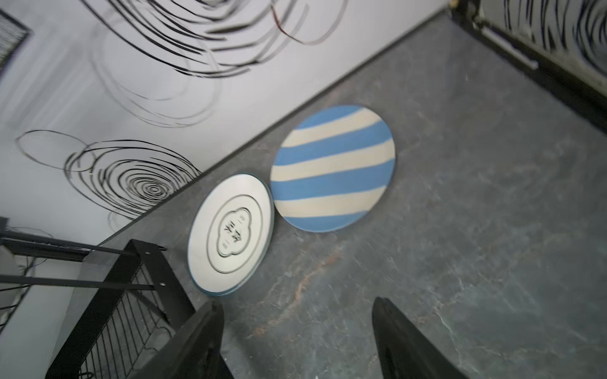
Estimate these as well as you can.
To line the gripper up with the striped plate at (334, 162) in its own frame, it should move 0.054 metres right and 0.024 metres down.
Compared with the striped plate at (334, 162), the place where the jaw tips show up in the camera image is lower.
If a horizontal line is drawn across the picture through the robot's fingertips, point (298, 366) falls below it.
